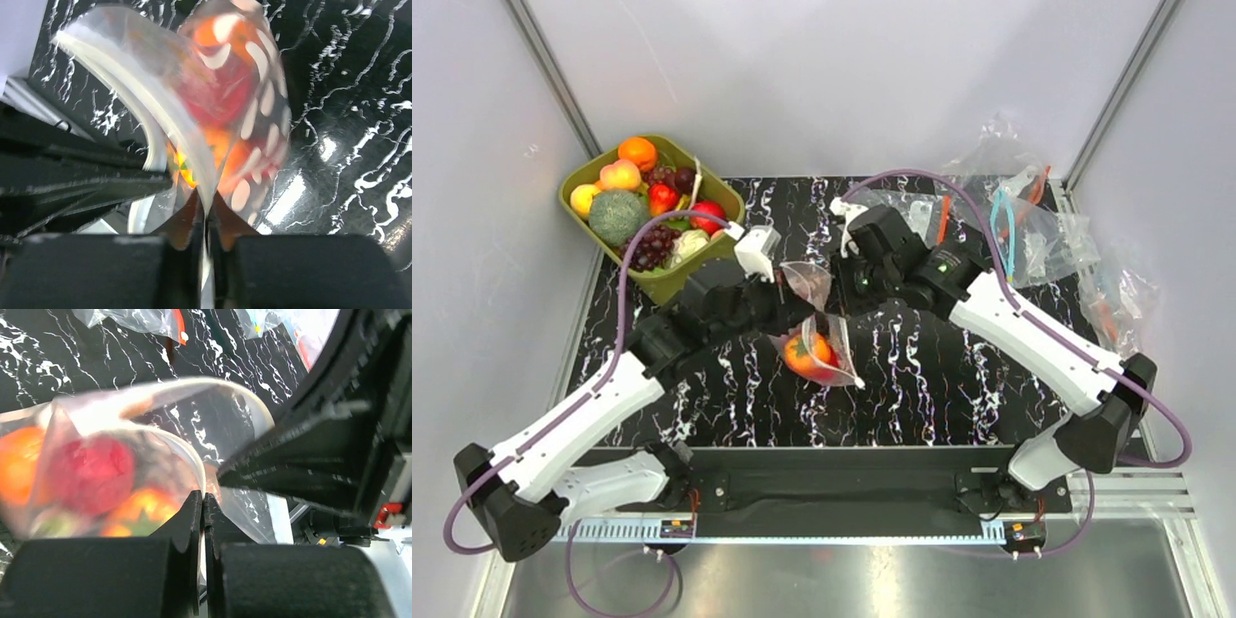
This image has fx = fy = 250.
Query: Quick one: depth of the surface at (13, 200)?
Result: Roughly 11.4 cm.
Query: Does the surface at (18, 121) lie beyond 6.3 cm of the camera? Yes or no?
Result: Yes.
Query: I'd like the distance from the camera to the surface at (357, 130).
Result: Roughly 33.0 cm.
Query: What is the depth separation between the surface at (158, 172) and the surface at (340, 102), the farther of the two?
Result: Roughly 19.2 cm.
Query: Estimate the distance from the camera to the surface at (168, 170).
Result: Roughly 14.7 cm.
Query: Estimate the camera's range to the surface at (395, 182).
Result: Roughly 32.1 cm.
